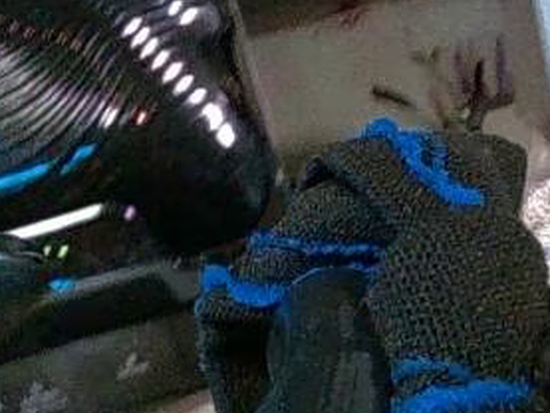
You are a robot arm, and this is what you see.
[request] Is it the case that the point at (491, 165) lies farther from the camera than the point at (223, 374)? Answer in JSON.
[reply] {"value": false}
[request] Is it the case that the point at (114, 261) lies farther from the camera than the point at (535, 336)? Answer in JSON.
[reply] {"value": true}
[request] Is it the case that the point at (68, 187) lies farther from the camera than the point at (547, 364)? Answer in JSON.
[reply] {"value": true}
